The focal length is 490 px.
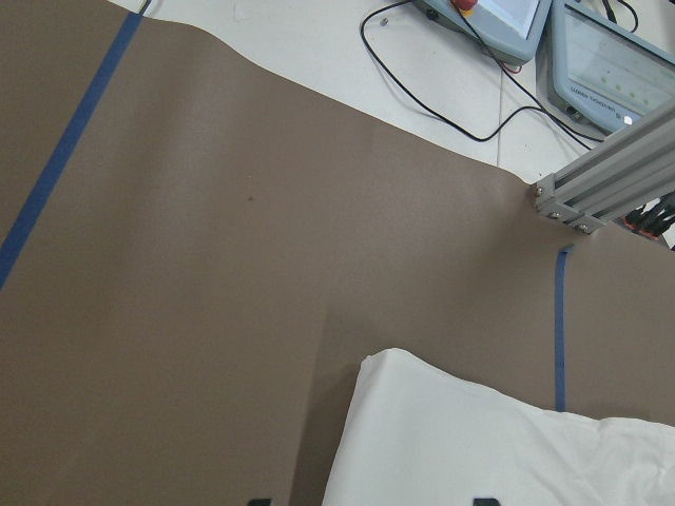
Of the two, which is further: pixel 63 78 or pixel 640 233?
pixel 640 233

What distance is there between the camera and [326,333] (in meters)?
0.334

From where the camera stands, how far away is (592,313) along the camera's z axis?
0.439m

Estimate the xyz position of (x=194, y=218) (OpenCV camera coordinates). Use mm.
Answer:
(-96, -25, 328)

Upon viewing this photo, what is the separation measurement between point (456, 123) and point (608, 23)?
382 mm

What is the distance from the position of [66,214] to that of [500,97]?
564 mm

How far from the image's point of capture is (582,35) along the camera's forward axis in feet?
2.426

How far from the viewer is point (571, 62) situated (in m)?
0.703

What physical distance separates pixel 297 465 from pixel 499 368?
175mm

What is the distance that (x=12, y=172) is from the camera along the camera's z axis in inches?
11.56

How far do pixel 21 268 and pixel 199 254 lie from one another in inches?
3.91

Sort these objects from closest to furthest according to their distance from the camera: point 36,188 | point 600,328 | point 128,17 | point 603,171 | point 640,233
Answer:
point 36,188 → point 128,17 → point 603,171 → point 600,328 → point 640,233

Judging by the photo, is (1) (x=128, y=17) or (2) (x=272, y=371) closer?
(2) (x=272, y=371)

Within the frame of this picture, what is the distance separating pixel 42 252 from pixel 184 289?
8.2cm

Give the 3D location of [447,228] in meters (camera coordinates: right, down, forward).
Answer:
(0.091, -0.023, 0.409)

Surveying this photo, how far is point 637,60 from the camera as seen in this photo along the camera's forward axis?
77.6cm

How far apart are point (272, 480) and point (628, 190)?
0.351 meters

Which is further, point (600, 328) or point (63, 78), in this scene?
point (600, 328)

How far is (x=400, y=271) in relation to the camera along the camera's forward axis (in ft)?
1.234

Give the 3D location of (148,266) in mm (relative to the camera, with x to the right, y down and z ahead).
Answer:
(-118, 6, 305)

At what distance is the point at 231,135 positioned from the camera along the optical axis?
36.1 centimetres

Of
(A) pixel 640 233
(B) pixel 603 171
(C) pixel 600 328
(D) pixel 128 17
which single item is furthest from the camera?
(A) pixel 640 233

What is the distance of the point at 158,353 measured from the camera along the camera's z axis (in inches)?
11.39
